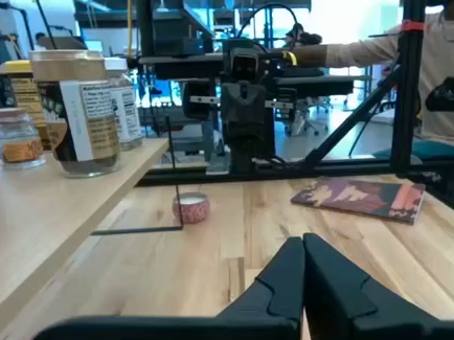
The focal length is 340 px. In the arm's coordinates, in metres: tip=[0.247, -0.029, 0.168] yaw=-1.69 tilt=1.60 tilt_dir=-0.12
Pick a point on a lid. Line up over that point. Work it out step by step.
Lid: at (17, 66)
Where the gripper would land: below the picture
Error right in the picture: about -0.306 m
Error up in the picture: about 0.312 m
Picture right, in the arm's axes = (cos(yaw), sin(yaw)) = (cos(-1.69), sin(-1.69)) = (-0.119, -0.993)
Picture up, in the arm's axes = (-sin(yaw), cos(yaw)) = (0.993, -0.119)
Move = error right * picture right + error up * picture up = -0.306 * (-0.119, -0.993) + 0.312 * (0.993, -0.119) = (0.346, 0.267) m
Goal = tip + move = (0.247, -0.029) + (0.346, 0.267) = (0.593, 0.238) m
Length of the move = sqrt(0.346^2 + 0.267^2) = 0.437 m
Lined up to begin with (within 0.02 m)? 0.437 >= 0.02, so no
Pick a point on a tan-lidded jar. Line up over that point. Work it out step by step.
Tan-lidded jar: at (68, 69)
Where the gripper would land: below the picture
Error right in the picture: about -0.200 m
Error up in the picture: about 0.231 m
Picture right, in the arm's axes = (cos(yaw), sin(yaw)) = (cos(-1.69), sin(-1.69)) = (-0.119, -0.993)
Picture up, in the arm's axes = (-sin(yaw), cos(yaw)) = (0.993, -0.119)
Move = error right * picture right + error up * picture up = -0.200 * (-0.119, -0.993) + 0.231 * (0.993, -0.119) = (0.253, 0.171) m
Goal = tip + move = (0.247, -0.029) + (0.253, 0.171) = (0.500, 0.142) m
Length of the move = sqrt(0.253^2 + 0.171^2) = 0.305 m
Lined up to begin with (within 0.02 m)? 0.305 >= 0.02, so no
